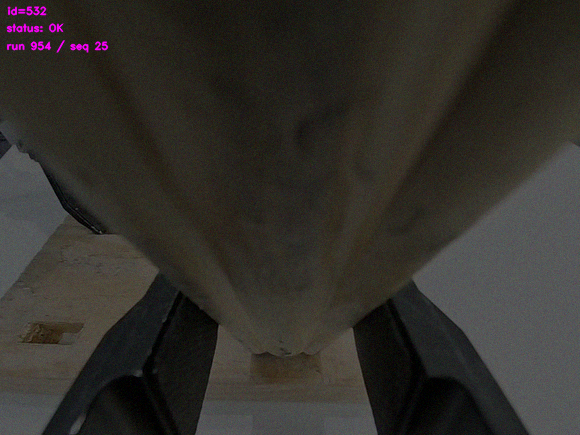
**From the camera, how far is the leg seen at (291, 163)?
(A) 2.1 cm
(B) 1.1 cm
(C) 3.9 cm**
C

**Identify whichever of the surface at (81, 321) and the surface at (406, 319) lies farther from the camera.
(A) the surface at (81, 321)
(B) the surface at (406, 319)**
A

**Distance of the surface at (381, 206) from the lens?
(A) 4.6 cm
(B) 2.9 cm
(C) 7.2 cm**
A

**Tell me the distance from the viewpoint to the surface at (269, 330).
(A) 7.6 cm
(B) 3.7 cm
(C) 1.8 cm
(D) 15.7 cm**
A

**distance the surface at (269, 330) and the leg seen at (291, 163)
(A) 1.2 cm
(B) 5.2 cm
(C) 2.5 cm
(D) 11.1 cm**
B

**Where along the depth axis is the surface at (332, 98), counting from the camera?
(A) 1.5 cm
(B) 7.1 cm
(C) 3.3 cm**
C

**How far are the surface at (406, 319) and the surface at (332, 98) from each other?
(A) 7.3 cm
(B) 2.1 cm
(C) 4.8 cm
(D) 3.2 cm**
C

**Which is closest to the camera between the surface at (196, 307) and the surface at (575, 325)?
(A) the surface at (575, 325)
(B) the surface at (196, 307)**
B

